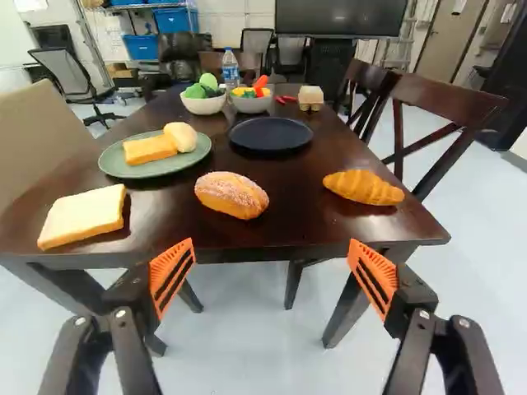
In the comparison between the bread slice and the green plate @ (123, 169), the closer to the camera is the bread slice.
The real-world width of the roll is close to 5.5 centimeters.
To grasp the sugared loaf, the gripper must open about 6.7 centimeters.
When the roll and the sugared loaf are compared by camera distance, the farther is the roll.
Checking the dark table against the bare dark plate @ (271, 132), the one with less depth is the dark table.
